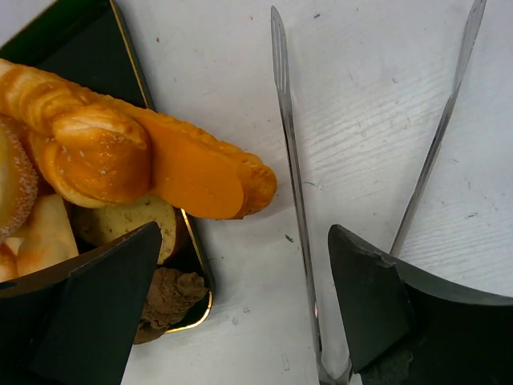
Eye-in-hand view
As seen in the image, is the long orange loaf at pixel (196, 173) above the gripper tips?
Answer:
yes
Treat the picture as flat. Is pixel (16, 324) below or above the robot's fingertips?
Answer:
below
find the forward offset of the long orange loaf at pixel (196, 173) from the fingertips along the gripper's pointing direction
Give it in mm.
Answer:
57mm
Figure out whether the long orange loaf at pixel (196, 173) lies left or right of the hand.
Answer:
left
